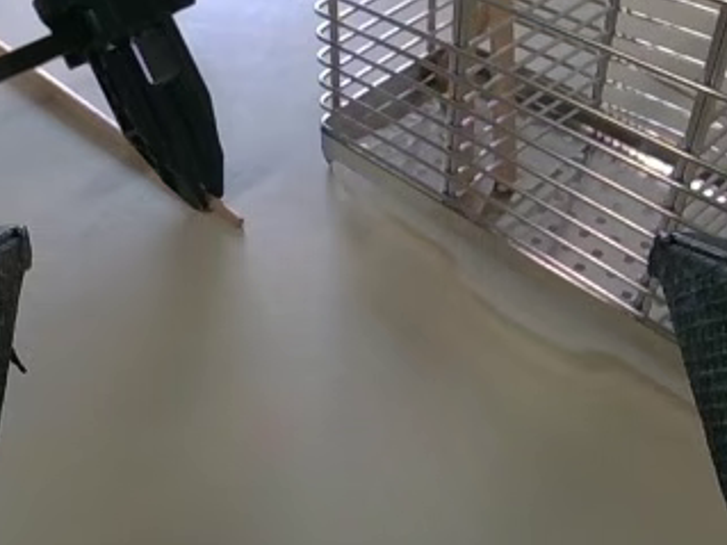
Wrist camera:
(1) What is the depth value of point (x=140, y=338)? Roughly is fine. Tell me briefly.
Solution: Point (x=140, y=338) sits 12 inches from the camera.
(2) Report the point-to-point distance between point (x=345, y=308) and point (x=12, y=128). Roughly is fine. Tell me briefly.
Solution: Taking depth into account, point (x=345, y=308) and point (x=12, y=128) are 7 inches apart.
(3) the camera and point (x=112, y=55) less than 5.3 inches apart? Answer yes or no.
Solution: no
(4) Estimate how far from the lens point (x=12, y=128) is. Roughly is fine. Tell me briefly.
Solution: Point (x=12, y=128) has a depth from the camera of 15 inches.
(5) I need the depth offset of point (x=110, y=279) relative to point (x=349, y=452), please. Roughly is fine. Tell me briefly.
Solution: The depth of point (x=110, y=279) exceeds that of point (x=349, y=452) by 2 inches.
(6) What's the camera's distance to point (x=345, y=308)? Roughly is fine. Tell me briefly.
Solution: The range from the camera to point (x=345, y=308) is 12 inches.
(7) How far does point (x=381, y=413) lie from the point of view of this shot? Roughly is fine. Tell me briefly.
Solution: The z-distance from the camera to point (x=381, y=413) is 11 inches.
